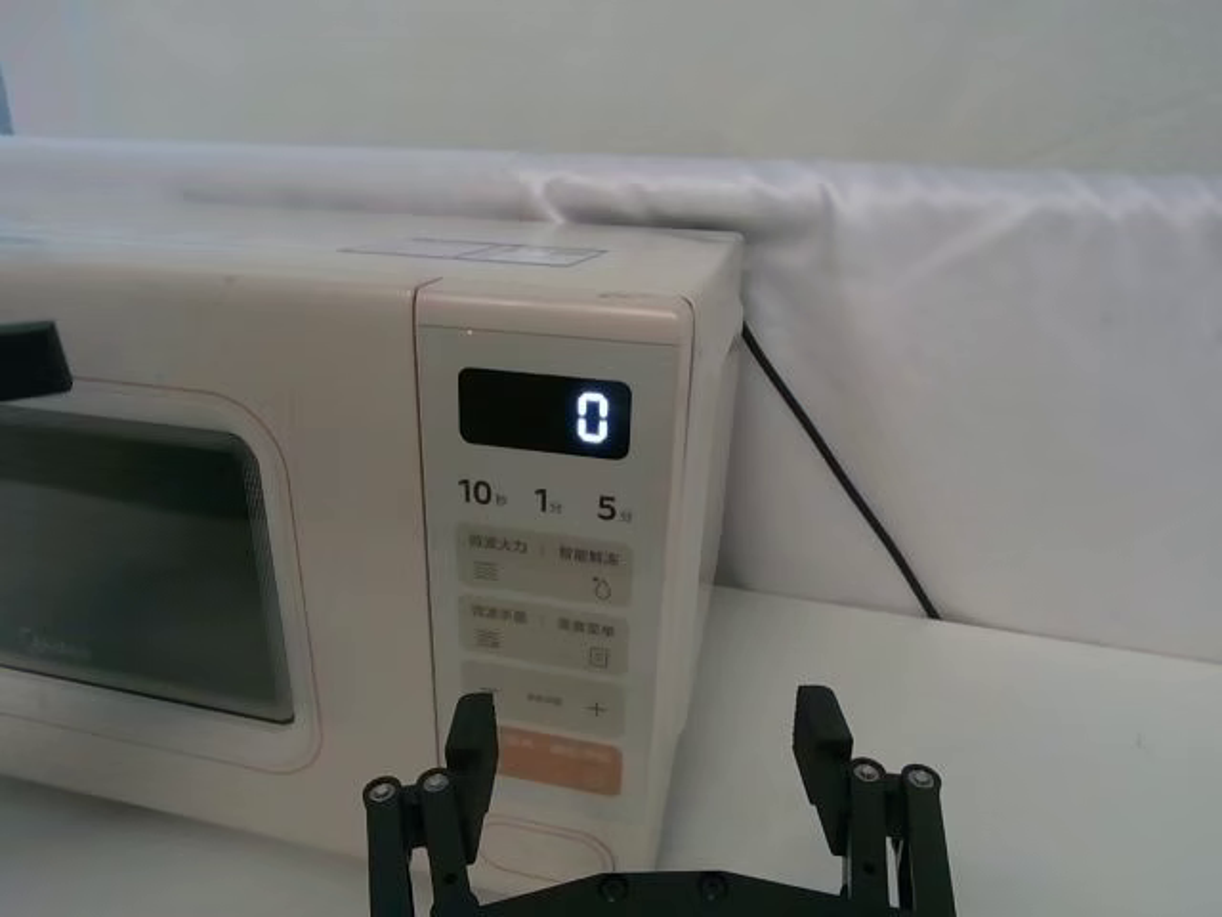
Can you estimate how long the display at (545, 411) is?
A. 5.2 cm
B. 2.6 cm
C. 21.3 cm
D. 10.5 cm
A. 5.2 cm
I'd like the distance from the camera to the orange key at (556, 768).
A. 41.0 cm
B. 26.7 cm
B. 26.7 cm
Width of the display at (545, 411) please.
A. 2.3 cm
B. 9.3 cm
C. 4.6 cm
A. 2.3 cm
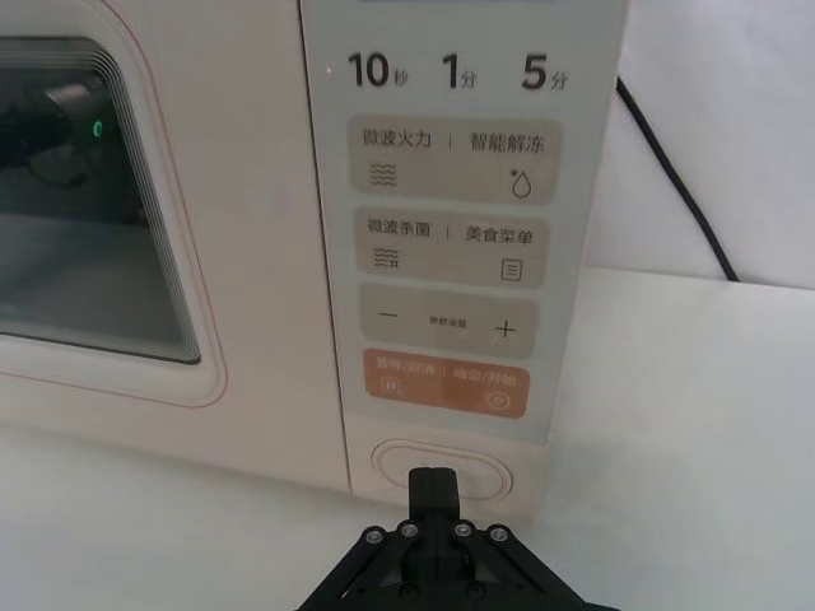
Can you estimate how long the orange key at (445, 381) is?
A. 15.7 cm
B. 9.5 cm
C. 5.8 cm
C. 5.8 cm
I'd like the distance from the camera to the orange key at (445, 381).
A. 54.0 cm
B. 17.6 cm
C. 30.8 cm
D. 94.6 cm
B. 17.6 cm
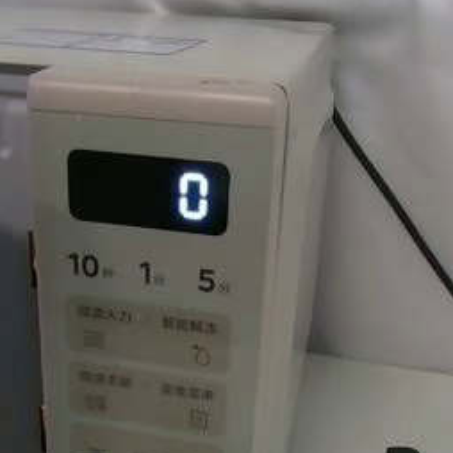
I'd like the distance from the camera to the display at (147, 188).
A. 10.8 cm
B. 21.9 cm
B. 21.9 cm
